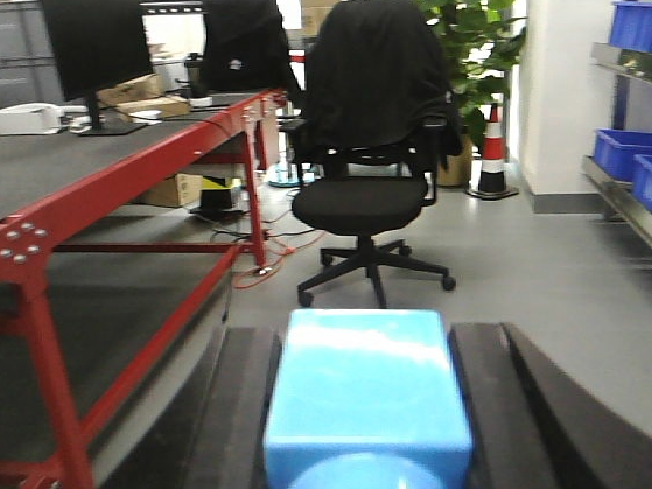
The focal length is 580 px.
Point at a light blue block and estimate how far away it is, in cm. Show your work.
Pixel: (367, 403)
Opposite edges: (268, 409), (467, 409)
Size in pixels = 467 − 268 = 199 px
Real size ≈ 2.9 cm
Depth = focal length × real size / size in pixels = 580 × 2.9 / 199 = 8.5 cm
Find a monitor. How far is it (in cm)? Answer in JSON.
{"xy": [93, 42], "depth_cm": 176.8}
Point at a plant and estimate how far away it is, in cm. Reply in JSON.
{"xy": [474, 18], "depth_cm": 294.8}
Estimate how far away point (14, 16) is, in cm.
223.4
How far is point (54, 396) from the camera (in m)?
1.226
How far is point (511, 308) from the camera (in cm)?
212.5
